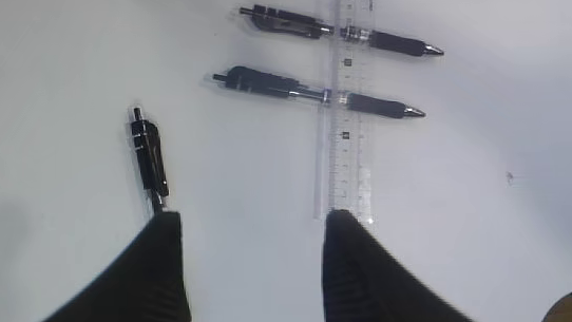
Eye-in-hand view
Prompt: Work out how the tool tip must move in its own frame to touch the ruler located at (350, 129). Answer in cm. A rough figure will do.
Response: Go 7 centimetres to the right, 6 centimetres down and 22 centimetres forward.

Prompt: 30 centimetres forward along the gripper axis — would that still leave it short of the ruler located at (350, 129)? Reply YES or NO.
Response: NO

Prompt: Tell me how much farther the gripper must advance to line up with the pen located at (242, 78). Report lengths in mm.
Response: About 221 millimetres, forward only.

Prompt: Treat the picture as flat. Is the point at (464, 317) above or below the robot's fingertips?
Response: In the picture, the point at (464, 317) is below the robot's fingertips.

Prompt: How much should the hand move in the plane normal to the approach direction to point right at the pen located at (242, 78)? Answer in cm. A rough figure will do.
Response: Aligning the claw with the pen located at (242, 78) in the tool frame takes 1 centimetre to the left and 3 centimetres down.

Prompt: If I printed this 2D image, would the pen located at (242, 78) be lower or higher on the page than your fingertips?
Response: In the 2D image, the pen located at (242, 78) appears higher than the fingertips.

